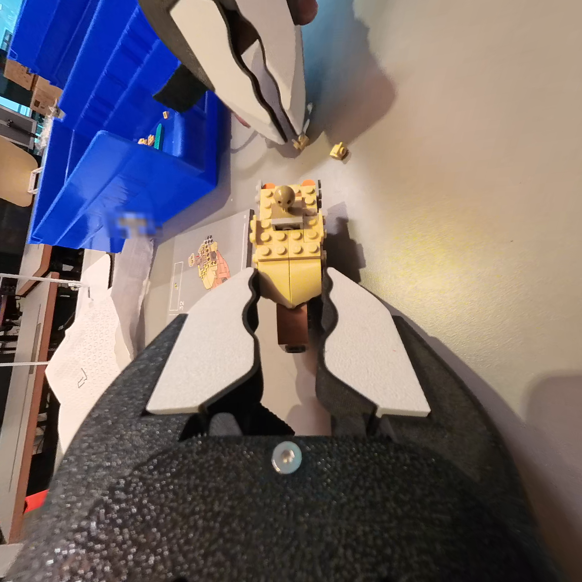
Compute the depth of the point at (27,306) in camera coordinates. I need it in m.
1.593 metres

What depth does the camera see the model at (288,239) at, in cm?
12.7 centimetres

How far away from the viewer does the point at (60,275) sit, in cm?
154.8 centimetres

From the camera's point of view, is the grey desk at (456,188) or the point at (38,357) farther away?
the point at (38,357)

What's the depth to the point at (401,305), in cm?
13.3 centimetres

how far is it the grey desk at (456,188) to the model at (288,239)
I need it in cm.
9.1 centimetres

